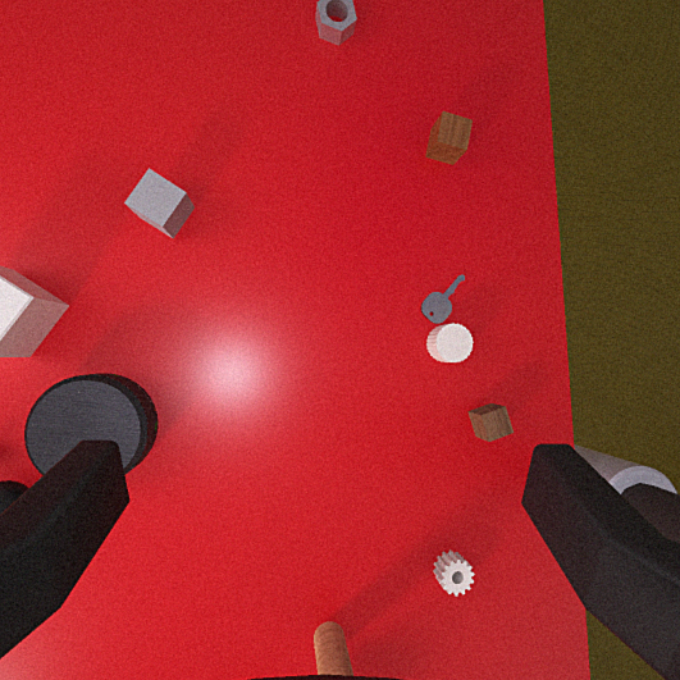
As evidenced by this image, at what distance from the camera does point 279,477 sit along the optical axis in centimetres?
34.5

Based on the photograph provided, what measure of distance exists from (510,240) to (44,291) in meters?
0.409

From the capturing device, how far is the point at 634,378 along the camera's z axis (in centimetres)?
118.2

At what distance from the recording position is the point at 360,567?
353mm

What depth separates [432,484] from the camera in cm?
36.6

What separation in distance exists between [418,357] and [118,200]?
29.2 cm

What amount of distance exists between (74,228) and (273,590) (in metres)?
0.346

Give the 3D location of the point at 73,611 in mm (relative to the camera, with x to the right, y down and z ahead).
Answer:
(-213, 217, 317)

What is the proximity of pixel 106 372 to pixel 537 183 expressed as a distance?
0.429 metres

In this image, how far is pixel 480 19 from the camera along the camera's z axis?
39.1cm

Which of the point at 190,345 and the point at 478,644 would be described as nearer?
the point at 190,345

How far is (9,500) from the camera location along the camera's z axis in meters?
0.285

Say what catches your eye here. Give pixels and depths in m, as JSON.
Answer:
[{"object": "cube", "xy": [160, 204], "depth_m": 0.307}, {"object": "cylinder", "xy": [332, 651], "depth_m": 0.313}, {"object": "can", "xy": [91, 418], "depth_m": 0.292}, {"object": "gear", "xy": [453, 573], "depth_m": 0.348}, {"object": "block", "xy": [491, 421], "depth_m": 0.351}, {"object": "key", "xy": [439, 304], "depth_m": 0.370}]

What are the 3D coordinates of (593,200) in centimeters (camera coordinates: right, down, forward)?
(74.4, -40.9, 118.3)

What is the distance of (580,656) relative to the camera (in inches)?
15.04

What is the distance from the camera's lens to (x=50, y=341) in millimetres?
321

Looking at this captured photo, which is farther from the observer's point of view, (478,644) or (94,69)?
(478,644)
